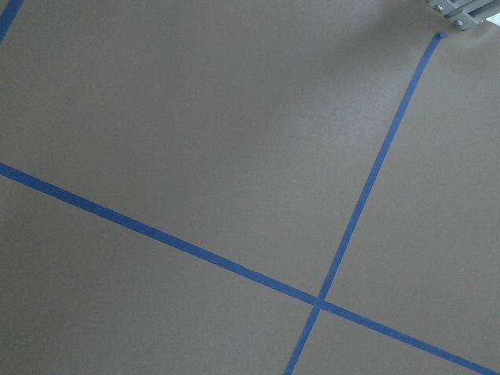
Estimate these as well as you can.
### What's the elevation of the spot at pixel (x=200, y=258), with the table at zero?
0.0 inches

